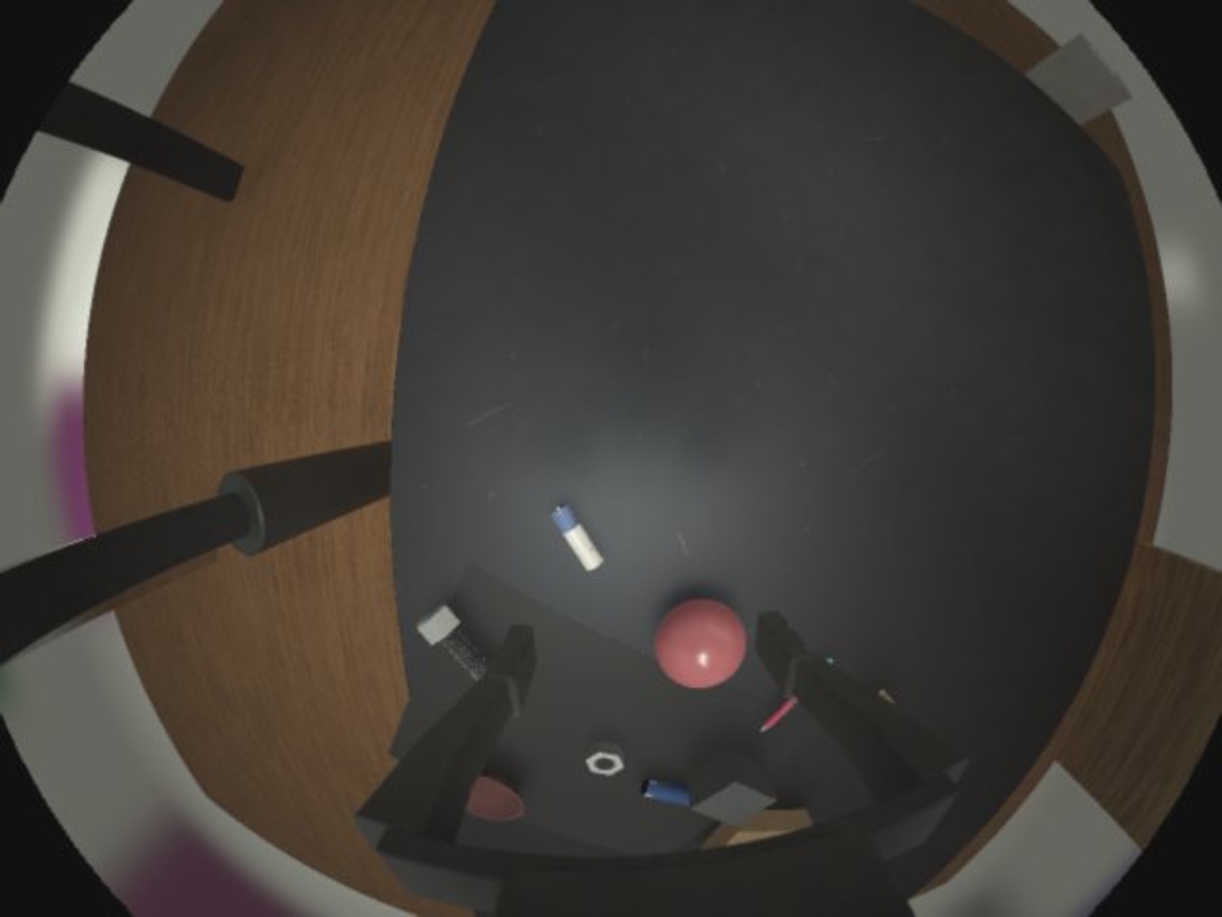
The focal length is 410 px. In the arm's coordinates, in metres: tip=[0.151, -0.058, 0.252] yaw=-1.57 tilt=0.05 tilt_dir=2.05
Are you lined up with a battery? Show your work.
Battery: at (577, 537)
Where the gripper would land: (636, 506)
Gap right in the image ≈ -0.042 m
Gap up in the image ≈ -0.018 m
Image right, in the arm's axes = (cos(yaw), sin(yaw)) = (cos(-1.57), sin(-1.57)) = (0.001, -1.000)
Image up, in the arm's axes = (-sin(yaw), cos(yaw)) = (1.000, 0.001)
Move = gap right × image right + gap up × image up = -0.042 × (0.001, -1.000) + (-0.018) × (1.000, 0.001) = (-0.018, 0.042) m
Goal = tip + move = (0.151, -0.058) + (-0.018, 0.042) = (0.133, -0.016) m
Distance to move = √((-0.018)² + 0.042²) = 0.046 m
Lined up (within 0.02 m)? 0.046 ≥ 0.02, so no
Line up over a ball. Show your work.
Ball: at (699, 642)
Where the gripper would land: (636, 506)
Gap right in the image ≈ 0.039 m
Gap up in the image ≈ -0.078 m
Image right, in the arm's axes = (cos(yaw), sin(yaw)) = (cos(-1.57), sin(-1.57)) = (0.001, -1.000)
Image up, in the arm's axes = (-sin(yaw), cos(yaw)) = (1.000, 0.001)
Move = gap right × image right + gap up × image up = 0.039 × (0.001, -1.000) + (-0.078) × (1.000, 0.001) = (-0.078, -0.039) m
Goal = tip + move = (0.151, -0.058) + (-0.078, -0.039) = (0.073, -0.097) m
Distance to move = √((-0.078)² + (-0.039)²) = 0.087 m
Lined up to begin with (within 0.02 m)? 0.087 ≥ 0.02, so no
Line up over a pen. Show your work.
Pen: at (781, 711)
Where the gripper would land: (636, 506)
Gap right in the image ≈ 0.134 m
Gap up in the image ≈ -0.205 m
Image right, in the arm's axes = (cos(yaw), sin(yaw)) = (cos(-1.57), sin(-1.57)) = (0.001, -1.000)
Image up, in the arm's axes = (-sin(yaw), cos(yaw)) = (1.000, 0.001)
Move = gap right × image right + gap up × image up = 0.134 × (0.001, -1.000) + (-0.205) × (1.000, 0.001) = (-0.205, -0.134) m
Goal = tip + move = (0.151, -0.058) + (-0.205, -0.134) = (-0.054, -0.192) m
Distance to move = √((-0.205)² + (-0.134)²) = 0.245 m
Lined up to begin with (within 0.02 m)? 0.245 ≥ 0.02, so no
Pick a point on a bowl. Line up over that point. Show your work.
Bowl: at (493, 799)
Where the gripper would land: (636, 506)
Gap right in the image ≈ -0.165 m
Gap up in the image ≈ -0.351 m
Image right, in the arm's axes = (cos(yaw), sin(yaw)) = (cos(-1.57), sin(-1.57)) = (0.001, -1.000)
Image up, in the arm's axes = (-sin(yaw), cos(yaw)) = (1.000, 0.001)
Move = gap right × image right + gap up × image up = -0.165 × (0.001, -1.000) + (-0.351) × (1.000, 0.001) = (-0.351, 0.165) m
Goal = tip + move = (0.151, -0.058) + (-0.351, 0.165) = (-0.200, 0.107) m
Distance to move = √((-0.351)² + 0.165²) = 0.388 m
Lined up to begin with (within 0.02 m)? 0.388 ≥ 0.02, so no
